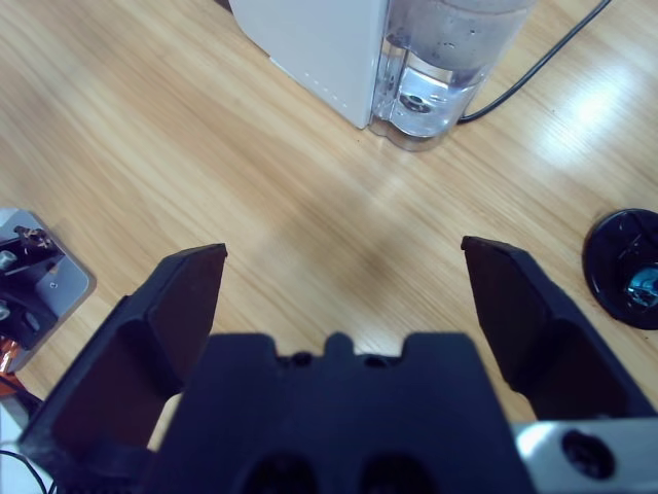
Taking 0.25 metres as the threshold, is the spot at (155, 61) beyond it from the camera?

yes

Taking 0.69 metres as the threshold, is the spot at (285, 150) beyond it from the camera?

no

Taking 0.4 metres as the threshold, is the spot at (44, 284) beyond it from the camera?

no

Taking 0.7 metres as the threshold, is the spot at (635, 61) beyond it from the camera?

no

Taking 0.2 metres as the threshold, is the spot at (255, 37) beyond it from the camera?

yes

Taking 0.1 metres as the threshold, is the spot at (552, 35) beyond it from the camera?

yes

